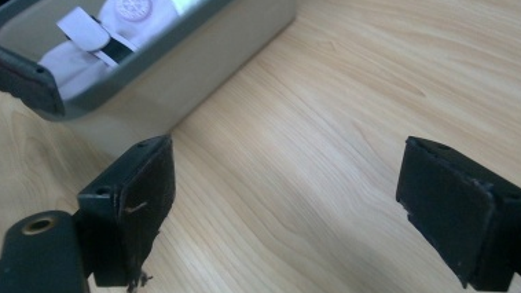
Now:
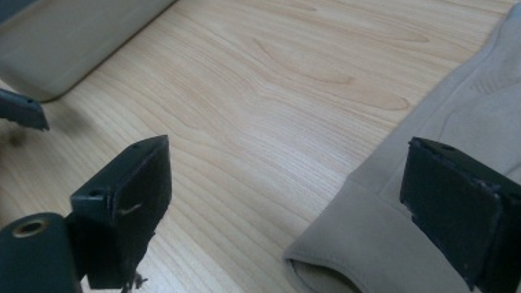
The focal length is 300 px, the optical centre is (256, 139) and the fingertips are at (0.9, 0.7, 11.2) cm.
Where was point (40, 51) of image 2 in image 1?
[132, 121]
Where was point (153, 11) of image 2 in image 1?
[237, 65]
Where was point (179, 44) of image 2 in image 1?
[267, 112]
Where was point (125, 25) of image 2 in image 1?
[210, 82]
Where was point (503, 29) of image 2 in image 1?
out of view
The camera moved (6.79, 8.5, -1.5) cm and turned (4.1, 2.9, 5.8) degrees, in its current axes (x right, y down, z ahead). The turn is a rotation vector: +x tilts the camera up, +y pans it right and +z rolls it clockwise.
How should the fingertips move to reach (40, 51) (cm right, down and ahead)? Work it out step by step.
Match in image 1: (132, 121)
Lens distortion: small
With the camera's turn undone = (132, 121) rotated by (-4.1, -2.9, -5.8) degrees = (114, 156)
Parallax in y = 156 - 51 = 105 px
Pixels from centre = 156 - 139 = 17 px
Depth = (focal length * move down - pixels from centre * move ahead) / parallax = (300 * 8.5 - 17 * (-1.5)) / 105 = (2550 - (-25.5)) / 105 = 2575.5 / 105 = 24.5 cm
Right of the camera ≈ -17.8 cm
Down from the camera ≈ -7.3 cm
Offset = (right, down, depth) - fingertips = (-17.8, -7.3, 24.5) - (0.9, 0.7, 11.2) = (-18.7, -8.0, 13.3) cm
Is that point where the fingertips would close? no
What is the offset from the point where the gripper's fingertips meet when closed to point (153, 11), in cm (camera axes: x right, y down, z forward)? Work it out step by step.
Match in image 1: (237, 65)
Lens distortion: small
With the camera's turn undone = (237, 65) rotated by (-4.1, -2.9, -5.8) degrees = (216, 90)
Parallax in y = 90 - 11 = 79 px
Pixels from centre = 90 - 139 = -49 px
Depth = (focal length * move down - pixels from centre * move ahead) / parallax = (300 * 8.5 - (-49) * (-1.5)) / 79 = (2550 - 73.5) / 79 = 2476.5 / 79 = 31.3 cm
Right of the camera ≈ -10.9 cm
Down from the camera ≈ -13.5 cm
Offset = (right, down, depth) - fingertips = (-10.9, -13.5, 31.3) - (0.9, 0.7, 11.2) = (-11.8, -14.2, 20.1) cm
Is that point where the fingertips would close? no
